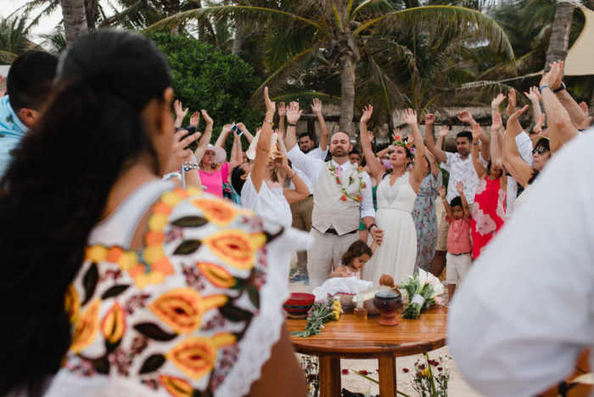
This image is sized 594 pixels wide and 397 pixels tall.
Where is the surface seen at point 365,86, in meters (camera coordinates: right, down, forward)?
(2.07, -3.39, 15.36)

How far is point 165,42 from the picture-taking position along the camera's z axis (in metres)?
10.8

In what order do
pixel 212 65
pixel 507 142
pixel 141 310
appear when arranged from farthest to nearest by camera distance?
1. pixel 212 65
2. pixel 507 142
3. pixel 141 310

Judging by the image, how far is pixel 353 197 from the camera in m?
5.47

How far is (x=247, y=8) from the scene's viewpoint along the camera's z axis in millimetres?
10859

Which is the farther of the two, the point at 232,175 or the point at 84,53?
the point at 232,175

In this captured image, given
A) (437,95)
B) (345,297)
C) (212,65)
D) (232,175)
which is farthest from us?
(437,95)

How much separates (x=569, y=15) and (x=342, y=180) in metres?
7.45

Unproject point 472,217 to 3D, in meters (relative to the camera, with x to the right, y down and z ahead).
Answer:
(2.01, 0.21, 5.80)

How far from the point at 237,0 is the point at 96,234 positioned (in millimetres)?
12187

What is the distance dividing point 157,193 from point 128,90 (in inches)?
8.7

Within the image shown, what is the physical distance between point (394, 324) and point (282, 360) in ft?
6.09

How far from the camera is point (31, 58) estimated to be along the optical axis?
216cm

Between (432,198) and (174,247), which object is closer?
(174,247)

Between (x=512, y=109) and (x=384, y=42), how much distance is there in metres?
11.0

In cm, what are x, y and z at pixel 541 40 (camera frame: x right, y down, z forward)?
(1018, -656, 2108)

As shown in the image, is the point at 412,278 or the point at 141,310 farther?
the point at 412,278

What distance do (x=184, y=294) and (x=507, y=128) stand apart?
3830 mm

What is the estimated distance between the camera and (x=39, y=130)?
1.04 metres

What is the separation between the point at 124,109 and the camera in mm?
1055

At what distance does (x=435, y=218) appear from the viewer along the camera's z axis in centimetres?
682

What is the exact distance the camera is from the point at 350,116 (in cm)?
1149

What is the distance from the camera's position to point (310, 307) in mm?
2965
